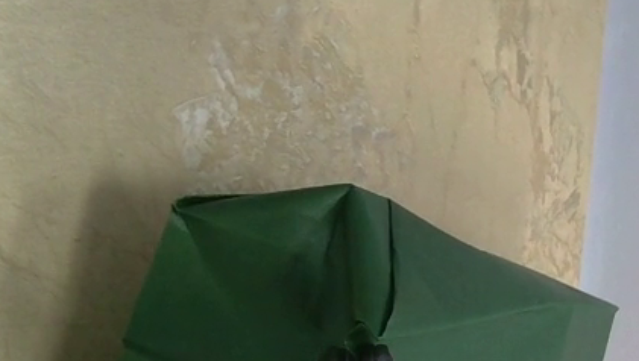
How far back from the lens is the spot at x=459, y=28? Around 31.8 cm.
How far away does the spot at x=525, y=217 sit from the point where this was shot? Around 39.8 cm.
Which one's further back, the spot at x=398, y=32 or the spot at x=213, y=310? The spot at x=398, y=32.
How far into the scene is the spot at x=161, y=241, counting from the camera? Around 20.1 cm.
